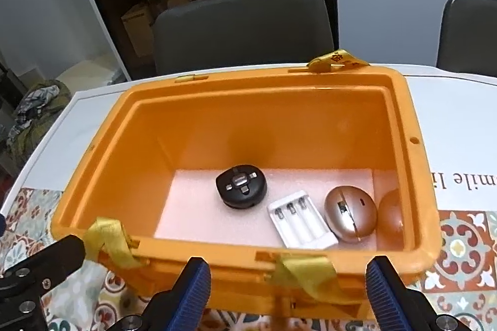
If the robot kept only the right half of the image, would the rose-gold mouse still be visible?
=> Yes
Turning the image 90 degrees clockwise, in which half would the rose-gold mouse land, bottom or top?
=> Bottom
Would pulling the orange bin at (418, 180) to the right bring it closer to the centre of the photo?
=> No
Suppose the picture is shown in a mirror. Does the orange bin at (418, 180) then appear on the left?
=> Yes
